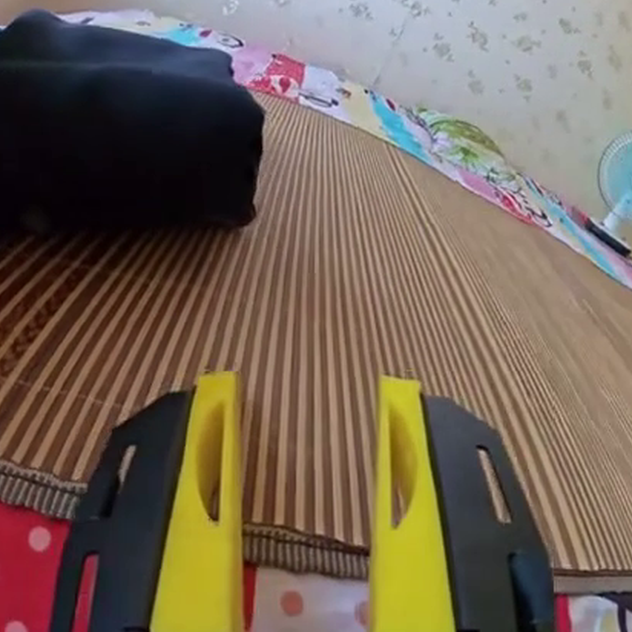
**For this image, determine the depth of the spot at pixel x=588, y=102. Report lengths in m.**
1.77

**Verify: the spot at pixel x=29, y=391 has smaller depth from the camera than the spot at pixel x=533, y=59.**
yes

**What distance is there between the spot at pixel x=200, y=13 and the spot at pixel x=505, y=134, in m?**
1.49

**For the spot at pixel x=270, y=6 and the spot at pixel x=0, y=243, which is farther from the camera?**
spot at pixel x=270, y=6

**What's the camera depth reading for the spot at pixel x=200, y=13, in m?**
1.65

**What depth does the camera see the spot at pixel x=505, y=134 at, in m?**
1.91

